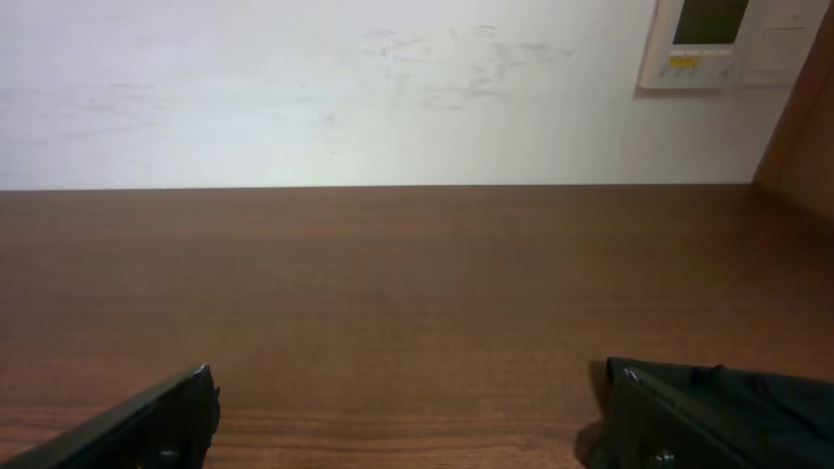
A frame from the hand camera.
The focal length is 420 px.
How much should the hand move in the plane at right angles to the fingers to point right at the clothes at column 795, row 394 in inches? Roughly is fine.
Answer:
10 inches right, 6 inches down
What forward advance puts the fingertips level with the clothes at column 795, row 394 in inches? Roughly is fine.
Answer:
6 inches
